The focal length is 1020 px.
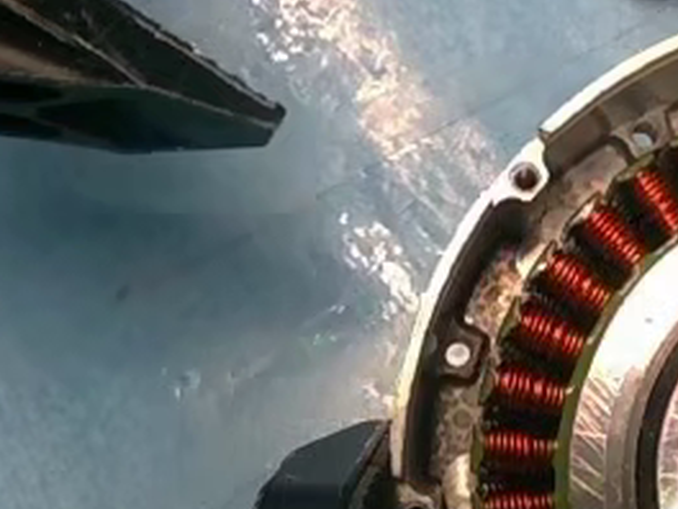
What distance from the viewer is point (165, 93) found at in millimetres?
114

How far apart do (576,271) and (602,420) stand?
17mm

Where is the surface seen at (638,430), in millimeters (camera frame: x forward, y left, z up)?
(107, -33, -19)

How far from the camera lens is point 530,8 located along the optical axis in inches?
6.21

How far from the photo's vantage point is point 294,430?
5.63 inches

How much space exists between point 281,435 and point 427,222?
0.122 ft

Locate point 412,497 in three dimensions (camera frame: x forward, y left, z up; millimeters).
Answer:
(108, -8, -26)

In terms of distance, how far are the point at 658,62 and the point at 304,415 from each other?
0.068 metres

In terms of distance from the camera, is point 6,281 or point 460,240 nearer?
point 460,240

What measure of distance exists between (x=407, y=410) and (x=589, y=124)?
38 mm

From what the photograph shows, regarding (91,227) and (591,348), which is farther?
(91,227)

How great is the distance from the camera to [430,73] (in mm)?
157

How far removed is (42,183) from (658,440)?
0.336 feet

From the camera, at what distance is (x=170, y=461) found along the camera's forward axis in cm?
14.6

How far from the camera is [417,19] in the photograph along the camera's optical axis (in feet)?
0.527

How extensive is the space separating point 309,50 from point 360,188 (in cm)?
2.5

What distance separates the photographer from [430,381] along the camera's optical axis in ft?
0.370

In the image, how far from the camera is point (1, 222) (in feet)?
0.533

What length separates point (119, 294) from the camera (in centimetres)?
15.5

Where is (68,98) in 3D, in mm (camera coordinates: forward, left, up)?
(116, 29, 17)
